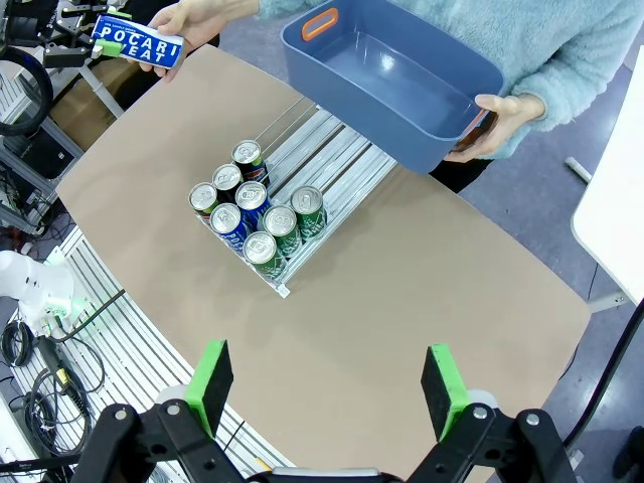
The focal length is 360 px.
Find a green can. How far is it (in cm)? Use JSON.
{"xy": [307, 201], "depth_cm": 55.9}
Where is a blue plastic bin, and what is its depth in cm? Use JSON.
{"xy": [387, 72], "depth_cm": 53.3}
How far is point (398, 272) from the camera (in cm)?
65.6
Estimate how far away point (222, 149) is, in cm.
76.6
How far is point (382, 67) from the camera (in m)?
0.537
